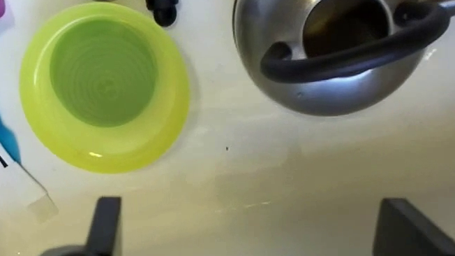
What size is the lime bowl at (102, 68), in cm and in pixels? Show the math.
Real size: about 18.5 cm
Opposite edges: (27, 49), (182, 127)
Size in pixels = sqrt((182 - 27)^2 + (127 - 49)^2) = 174 px
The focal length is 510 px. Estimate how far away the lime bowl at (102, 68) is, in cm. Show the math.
Depth = focal length * real size / size in pixels = 510 * 18.5 / 174 = 54.2 cm
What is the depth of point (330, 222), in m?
0.60
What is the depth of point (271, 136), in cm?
61.2
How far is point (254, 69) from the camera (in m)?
0.52
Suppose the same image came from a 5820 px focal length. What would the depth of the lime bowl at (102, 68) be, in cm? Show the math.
Depth = focal length * real size / size in pixels = 5820 * 18.5 / 174 = 618.8 cm
